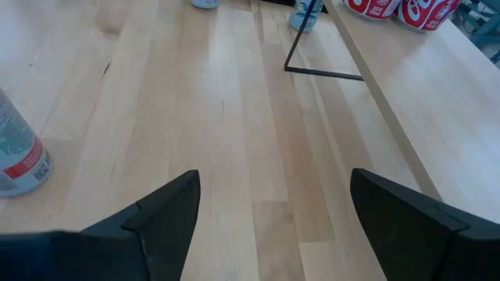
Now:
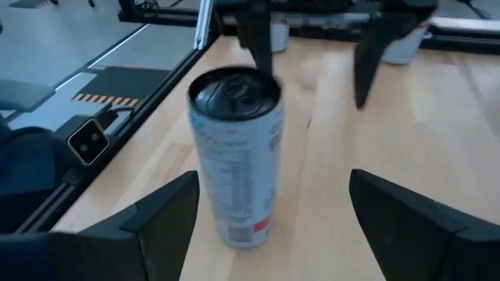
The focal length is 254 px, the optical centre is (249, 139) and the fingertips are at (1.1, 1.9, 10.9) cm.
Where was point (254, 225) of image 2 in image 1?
[4, 170]
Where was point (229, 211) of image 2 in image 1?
out of view
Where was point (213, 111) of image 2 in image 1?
out of view
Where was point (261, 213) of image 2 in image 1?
[6, 158]
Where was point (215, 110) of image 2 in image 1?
out of view
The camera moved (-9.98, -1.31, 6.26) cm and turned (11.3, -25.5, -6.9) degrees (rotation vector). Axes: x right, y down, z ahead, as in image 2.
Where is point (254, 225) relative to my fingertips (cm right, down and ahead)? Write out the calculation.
Same point in image 1: (4, 170)
Lens distortion: small
Without the rotation = (4, 170) rotated by (-11.3, 25.5, 6.9) degrees = (157, 191)
Parallax in x = 157 - 254 = -97 px
Pixels from centre = 157 - 249 = -92 px
Depth = (focal length × move right - pixels from centre × move ahead) / parallax = (254 × (-9.98) - (-92) × 6.26) / (-97) = (-2534.92 - (-575.92)) / (-97) = -1959 / (-97) = 20.2 cm
Right of the camera = (x - centre x) × depth / focal length = (254 - 249) × 20.2 / 254 = 0.4 cm
Down from the camera = (y - centre y) × depth / focal length = (225 - 139) × 20.2 / 254 = 6.8 cm
Offset = (right, down, depth) - fingertips = (0.4, 6.8, 20.2) - (1.1, 1.9, 10.9) = (-0.7, 4.9, 9.3) cm
Between the fingers? no
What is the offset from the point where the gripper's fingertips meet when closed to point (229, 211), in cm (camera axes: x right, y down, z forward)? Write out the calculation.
Same point in image 1: out of view, so can't triangulate
Depth by eye ≈ 18.7 cm
Right of the camera = (x - centre x) × depth / focal length = (229 - 249) × 18.7 / 254 = -1.5 cm
Down from the camera = (y - centre y) × depth / focal length = (211 - 139) × 18.7 / 254 = 5.3 cm
Offset = (right, down, depth) - fingertips = (-1.5, 5.3, 18.7) - (1.1, 1.9, 10.9) = (-2.6, 3.4, 7.8) cm
Between the fingers? no
